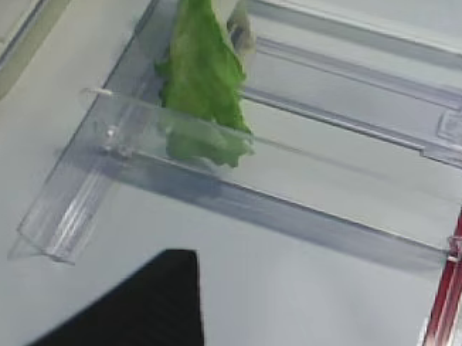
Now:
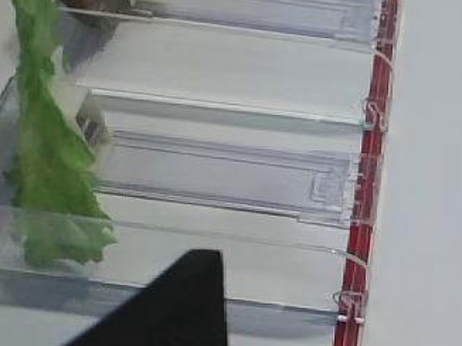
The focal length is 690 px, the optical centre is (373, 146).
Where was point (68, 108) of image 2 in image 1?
[222, 17]
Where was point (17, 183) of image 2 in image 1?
[166, 77]
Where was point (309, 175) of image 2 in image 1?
[439, 110]
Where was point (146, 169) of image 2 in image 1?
[283, 79]
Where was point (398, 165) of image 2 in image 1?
out of view
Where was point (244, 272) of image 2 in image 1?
[363, 198]
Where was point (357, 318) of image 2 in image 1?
out of view
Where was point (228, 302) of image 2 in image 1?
[346, 224]
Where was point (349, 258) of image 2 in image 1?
out of view
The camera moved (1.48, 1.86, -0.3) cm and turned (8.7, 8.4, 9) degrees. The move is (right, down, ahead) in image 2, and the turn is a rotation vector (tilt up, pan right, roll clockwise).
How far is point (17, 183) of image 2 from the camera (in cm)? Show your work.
In image 1: (166, 77)
Lens distortion: small
Without the rotation = (166, 77) rotated by (-8.7, -8.4, -9) degrees = (50, 224)
Shift in y = 224 - 183 = 41 px
Pixels from centre = 224 - 146 = 78 px
Depth = (focal length * move down - pixels from centre * move ahead) / shift = (690 * 1.86 - 78 * (-0.3)) / 41 = (1283.4 - (-23.4)) / 41 = 1306.8 / 41 = 31.9 cm
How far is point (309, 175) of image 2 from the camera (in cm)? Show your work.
In image 1: (439, 110)
Lens distortion: small
Without the rotation = (439, 110) rotated by (-8.7, -8.4, -9) degrees = (340, 213)
Shift in y = 213 - 175 = 38 px
Pixels from centre = 213 - 146 = 67 px
Depth = (focal length * move down - pixels from centre * move ahead) / shift = (690 * 1.86 - 67 * (-0.3)) / 38 = (1283.4 - (-20.1)) / 38 = 1303.5 / 38 = 34.3 cm
